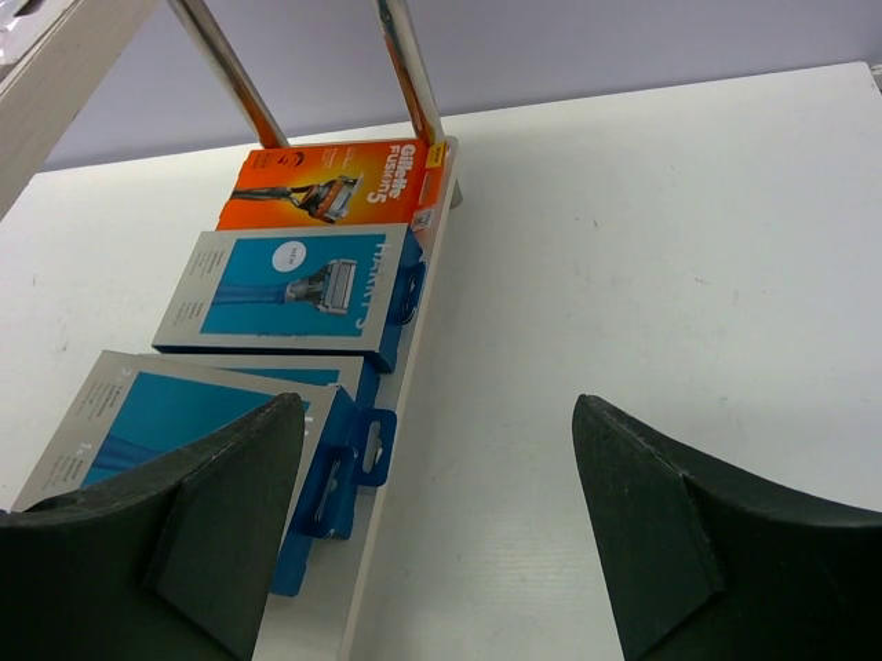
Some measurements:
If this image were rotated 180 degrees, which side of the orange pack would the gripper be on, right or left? left
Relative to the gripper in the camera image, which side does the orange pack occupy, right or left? left
